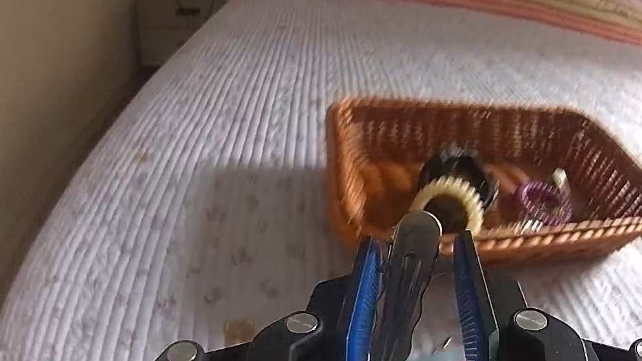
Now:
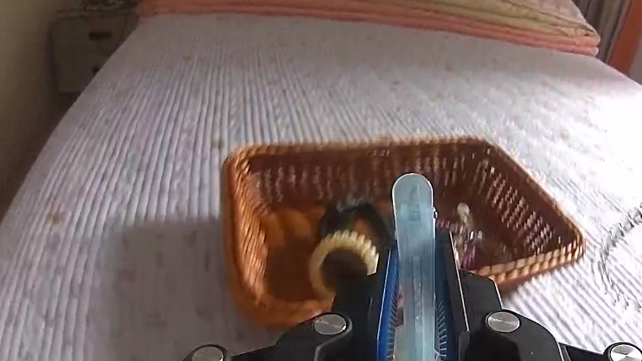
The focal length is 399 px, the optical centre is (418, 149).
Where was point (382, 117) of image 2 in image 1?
[479, 89]
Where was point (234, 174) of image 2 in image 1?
[338, 120]
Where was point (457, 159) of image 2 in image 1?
[554, 129]
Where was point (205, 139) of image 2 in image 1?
[303, 97]
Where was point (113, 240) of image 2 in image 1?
[203, 180]
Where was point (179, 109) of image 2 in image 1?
[275, 70]
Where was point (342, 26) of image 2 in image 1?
[435, 9]
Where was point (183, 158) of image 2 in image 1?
[280, 112]
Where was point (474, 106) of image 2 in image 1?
[566, 90]
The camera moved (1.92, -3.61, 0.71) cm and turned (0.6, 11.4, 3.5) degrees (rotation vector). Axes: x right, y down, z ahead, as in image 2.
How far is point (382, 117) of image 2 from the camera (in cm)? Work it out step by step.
In image 1: (479, 89)
Lens distortion: small
With the camera's turn undone = (479, 89) rotated by (-0.6, -11.4, -3.5) degrees = (396, 93)
Disparity in y = 93 - 117 = -24 px
Pixels from centre = 93 - 149 = -56 px
Depth = (focal length * move down - pixels from centre * move ahead) / disparity = (399 * (-3.61) - (-56) * 0.71) / (-24) = (-1440.39 - (-39.76)) / (-24) = -1400.63 / (-24) = 58.4 cm
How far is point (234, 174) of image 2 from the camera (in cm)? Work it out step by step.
In image 1: (338, 120)
Lens distortion: too large to triangulate
Depth: about 29.6 cm
